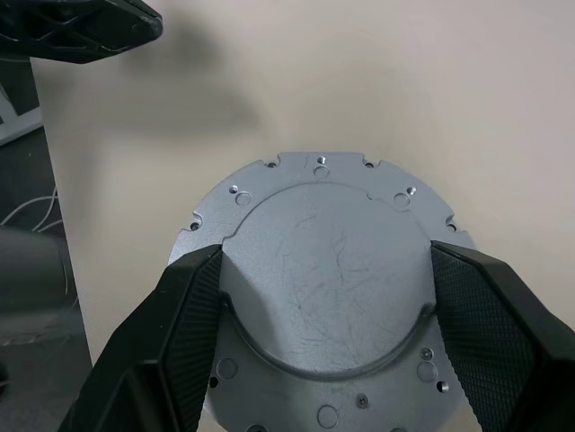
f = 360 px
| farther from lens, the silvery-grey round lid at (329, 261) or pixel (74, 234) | pixel (74, 234) |
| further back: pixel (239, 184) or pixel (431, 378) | pixel (239, 184) |
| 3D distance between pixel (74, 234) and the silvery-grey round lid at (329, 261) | 10.6 cm |
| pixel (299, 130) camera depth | 15.4 cm |
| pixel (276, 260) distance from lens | 9.5 cm |
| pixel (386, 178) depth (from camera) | 10.8 cm |
